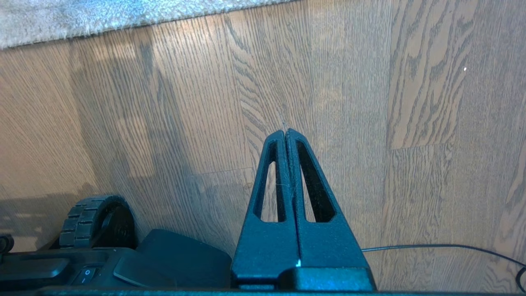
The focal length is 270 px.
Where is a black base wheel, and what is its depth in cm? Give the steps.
Pixel: (99, 225)
Edges: (64, 221), (133, 221)
Span in pixels = 133 - 64 = 69 px
Real span ≈ 12.5 cm
Depth = focal length * real span / span in pixels = 270 * 12.5 / 69 = 48.9 cm
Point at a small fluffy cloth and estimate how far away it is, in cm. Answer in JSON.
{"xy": [37, 21], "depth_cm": 38.7}
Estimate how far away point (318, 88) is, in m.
0.440
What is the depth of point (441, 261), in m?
0.599
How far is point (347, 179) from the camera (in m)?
0.512
